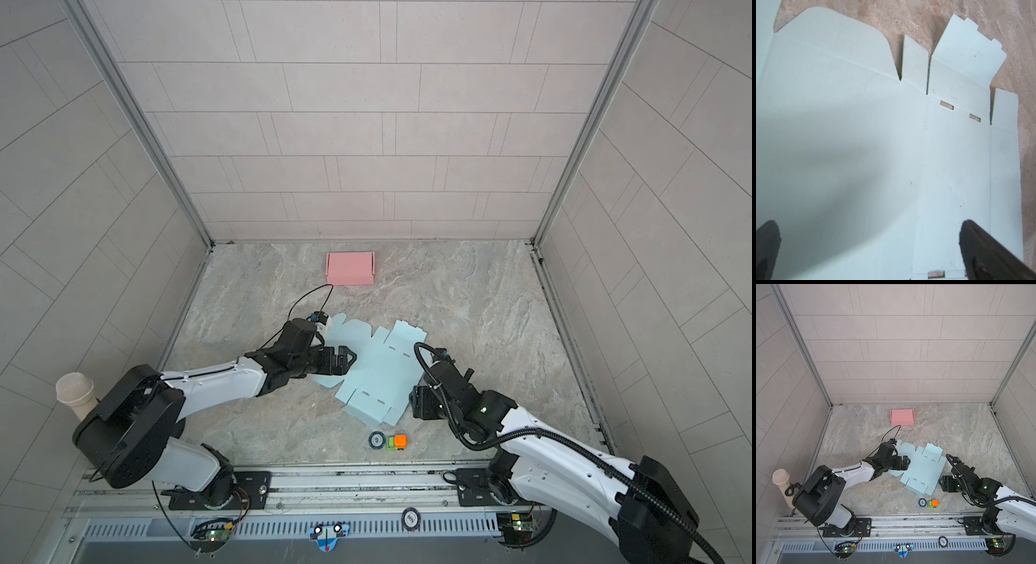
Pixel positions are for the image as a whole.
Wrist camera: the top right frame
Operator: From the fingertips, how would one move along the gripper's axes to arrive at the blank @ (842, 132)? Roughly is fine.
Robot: left: 2 centimeters, up: 2 centimeters and forward: 6 centimeters
